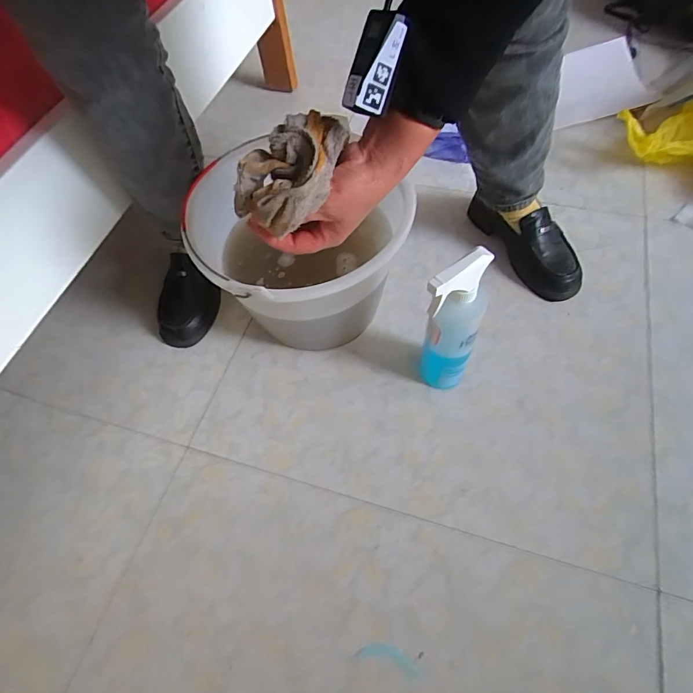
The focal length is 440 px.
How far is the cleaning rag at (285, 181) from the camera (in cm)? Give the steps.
Edges: (317, 111), (271, 235)
True span ≈ 11.4 cm
Span in pixels = √((317 − 271)² + (235 − 111)²) = 132 px
Distance = focal length × true span / span in pixels = 440 × 11.4 / 132 = 38.0 cm
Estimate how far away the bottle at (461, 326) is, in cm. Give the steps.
Edges: (477, 246), (452, 387)
True span ≈ 17.4 cm
Span in pixels = √((477 − 452)² + (387 − 246)²) = 143 px
Distance = focal length × true span / span in pixels = 440 × 17.4 / 143 = 53.5 cm
